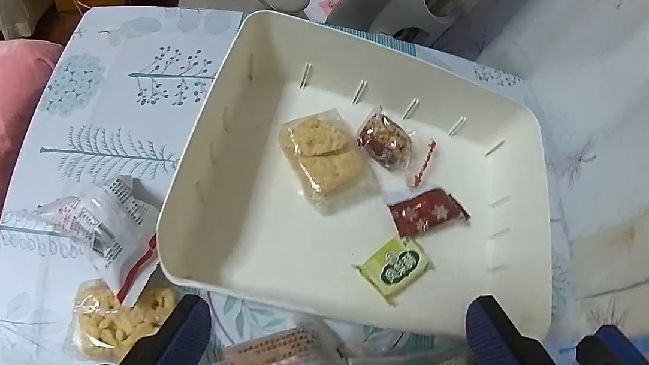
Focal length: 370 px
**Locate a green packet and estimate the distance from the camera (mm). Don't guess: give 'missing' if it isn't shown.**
(394, 264), 327 mm

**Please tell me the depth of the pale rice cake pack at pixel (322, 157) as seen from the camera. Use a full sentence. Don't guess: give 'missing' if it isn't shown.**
The camera sees the pale rice cake pack at pixel (322, 157) at a depth of 335 mm.

